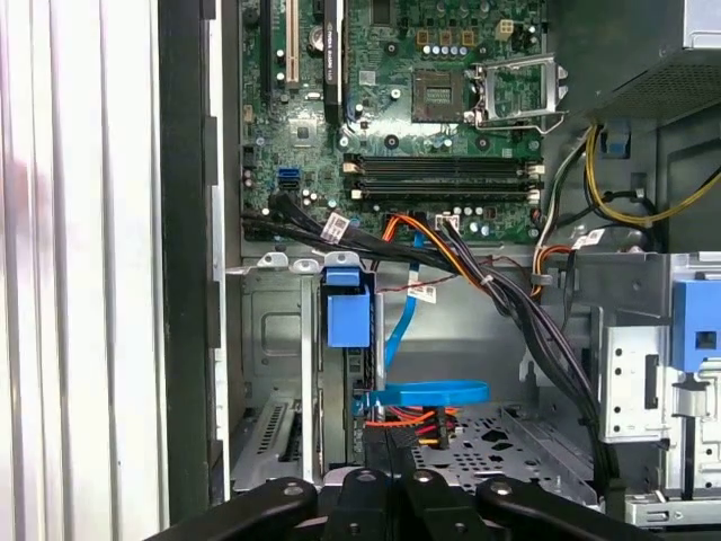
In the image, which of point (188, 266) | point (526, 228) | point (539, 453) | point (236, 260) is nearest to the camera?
point (188, 266)

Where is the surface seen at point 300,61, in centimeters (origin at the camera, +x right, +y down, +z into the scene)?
(-4.6, -17.0, 35.3)

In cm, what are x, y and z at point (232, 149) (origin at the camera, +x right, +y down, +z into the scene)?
(-9.2, -9.2, 32.6)

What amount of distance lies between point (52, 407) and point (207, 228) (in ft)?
0.94

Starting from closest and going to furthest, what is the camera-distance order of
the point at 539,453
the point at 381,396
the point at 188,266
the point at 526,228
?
the point at 188,266 < the point at 381,396 < the point at 539,453 < the point at 526,228

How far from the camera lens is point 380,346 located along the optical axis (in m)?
0.24

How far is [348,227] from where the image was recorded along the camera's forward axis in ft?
0.97

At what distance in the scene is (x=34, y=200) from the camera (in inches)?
14.49

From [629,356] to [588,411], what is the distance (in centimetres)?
4.9

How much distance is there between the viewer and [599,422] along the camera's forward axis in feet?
0.77

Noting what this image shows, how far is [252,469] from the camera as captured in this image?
0.25 m

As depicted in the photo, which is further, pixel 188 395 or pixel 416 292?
pixel 416 292

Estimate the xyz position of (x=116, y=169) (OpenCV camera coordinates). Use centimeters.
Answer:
(-20.1, -8.8, 37.0)

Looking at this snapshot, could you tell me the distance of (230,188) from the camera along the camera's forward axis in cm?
31.1

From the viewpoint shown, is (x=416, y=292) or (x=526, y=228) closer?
(x=416, y=292)

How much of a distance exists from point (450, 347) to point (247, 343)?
0.17m

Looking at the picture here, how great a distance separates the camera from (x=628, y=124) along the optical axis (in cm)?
37.2

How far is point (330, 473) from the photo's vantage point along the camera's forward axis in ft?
0.75

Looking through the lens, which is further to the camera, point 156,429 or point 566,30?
point 156,429

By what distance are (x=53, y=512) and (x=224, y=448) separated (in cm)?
28.1

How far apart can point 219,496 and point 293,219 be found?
17.5 cm

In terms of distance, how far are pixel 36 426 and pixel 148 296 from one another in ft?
0.48

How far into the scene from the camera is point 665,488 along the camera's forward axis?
0.23m
